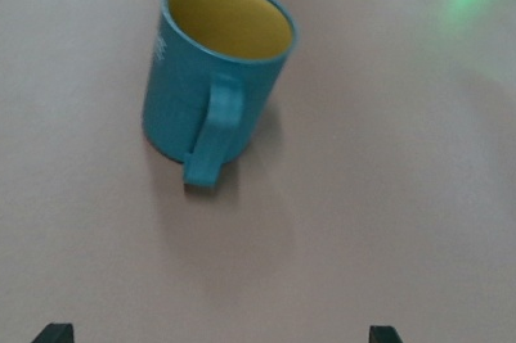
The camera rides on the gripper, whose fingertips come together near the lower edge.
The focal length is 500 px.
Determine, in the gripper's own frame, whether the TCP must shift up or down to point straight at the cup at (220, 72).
Up
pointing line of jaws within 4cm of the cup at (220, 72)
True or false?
False
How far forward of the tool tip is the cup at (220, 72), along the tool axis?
Approximately 11.1cm
